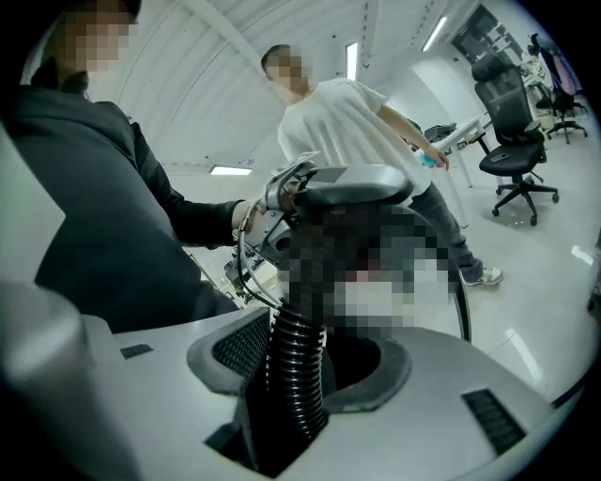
- How far does the camera sit from the surface at 213,131? Roughly is fine.
- Estimated at 1.8 m.
- How far does the camera sit from the surface at 268,135? Roughly is fine.
- Estimated at 2.8 m.
- How far does the camera sit from the surface at 243,150? Roughly is fine.
- Estimated at 2.8 m.
- How far does the camera sit from the surface at 240,169? Roughly is fine.
- Estimated at 2.8 m.
- How far does the camera sit from the surface at 263,148? Roughly is fine.
- Estimated at 3.2 m.
- How far does the camera sit from the surface at 191,129? Roughly is fine.
- Estimated at 1.5 m.
- How far away does the surface at 249,123 sit from the point where this was shot? Roughly is fine.
- That's 2.2 m.
